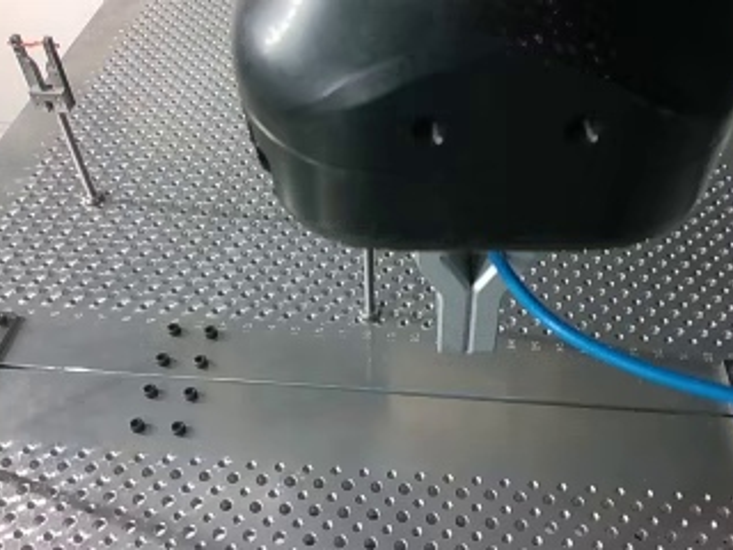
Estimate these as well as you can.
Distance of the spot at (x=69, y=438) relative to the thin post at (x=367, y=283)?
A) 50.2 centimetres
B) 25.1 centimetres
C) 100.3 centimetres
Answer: B
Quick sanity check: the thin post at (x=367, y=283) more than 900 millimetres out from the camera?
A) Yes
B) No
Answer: B
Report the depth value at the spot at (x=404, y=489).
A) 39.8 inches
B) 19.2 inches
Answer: B
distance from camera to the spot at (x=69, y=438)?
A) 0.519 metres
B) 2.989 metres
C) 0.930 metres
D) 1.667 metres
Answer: A
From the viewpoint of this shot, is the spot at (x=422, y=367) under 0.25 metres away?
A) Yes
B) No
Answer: B
